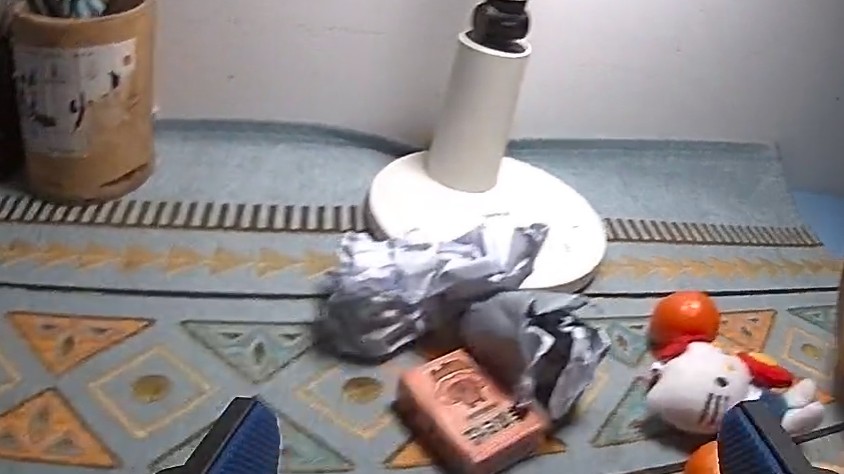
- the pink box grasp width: 1.7 inches
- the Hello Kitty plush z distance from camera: 11.0 inches
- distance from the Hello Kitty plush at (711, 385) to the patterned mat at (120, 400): 10.9 inches
